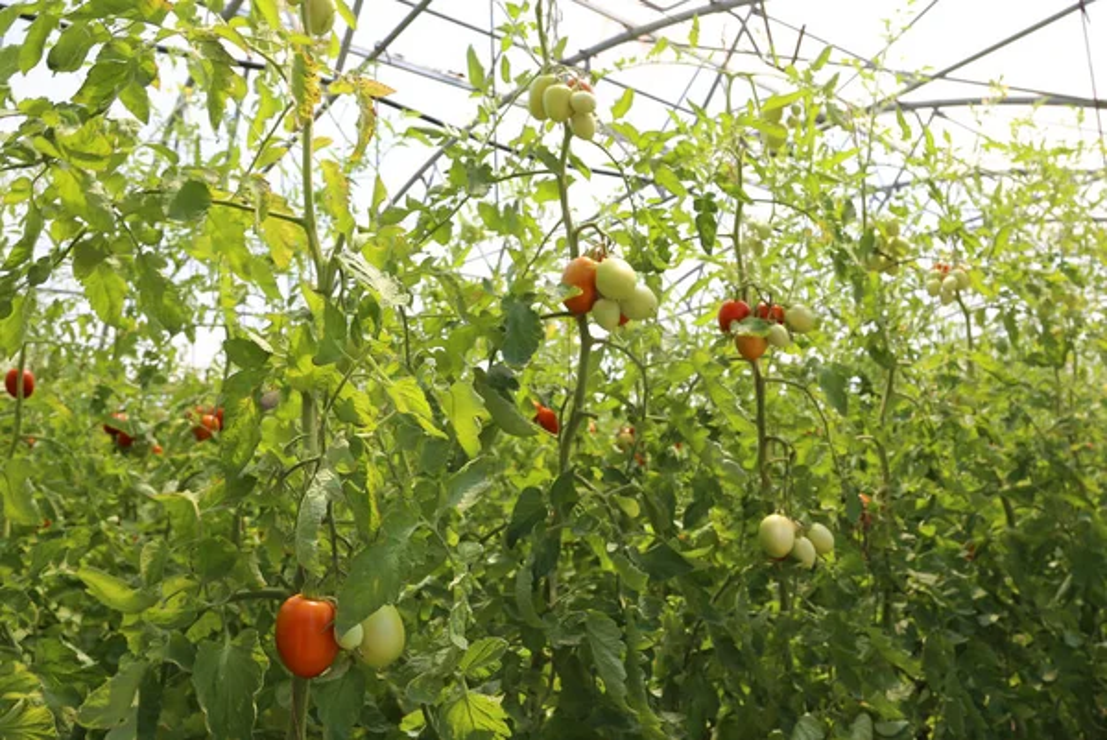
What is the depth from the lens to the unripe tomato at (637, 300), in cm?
122.9
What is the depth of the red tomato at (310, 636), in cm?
83.0
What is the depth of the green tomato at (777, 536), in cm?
141.6
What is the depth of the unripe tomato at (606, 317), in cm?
121.1
